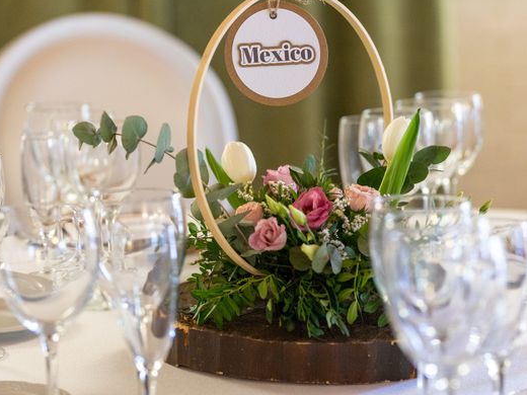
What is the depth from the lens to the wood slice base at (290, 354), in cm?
135.0
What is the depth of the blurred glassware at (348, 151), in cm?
182.0
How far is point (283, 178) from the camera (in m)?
1.452
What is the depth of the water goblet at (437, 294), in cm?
116.0
